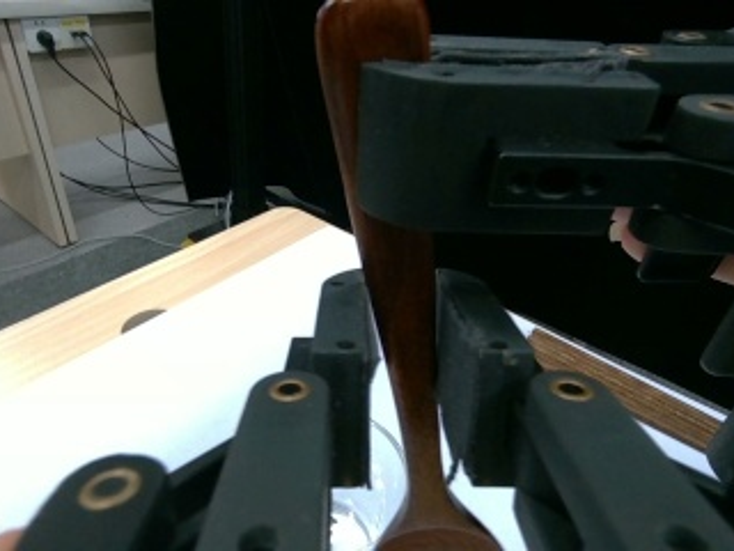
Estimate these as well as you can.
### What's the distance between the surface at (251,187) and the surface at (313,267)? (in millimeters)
1159 mm

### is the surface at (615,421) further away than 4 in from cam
no

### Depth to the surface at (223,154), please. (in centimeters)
155.2 cm

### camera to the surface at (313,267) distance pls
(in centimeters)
49.0 cm

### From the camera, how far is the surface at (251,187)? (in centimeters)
157.2 cm

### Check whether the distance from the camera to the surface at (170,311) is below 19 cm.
no

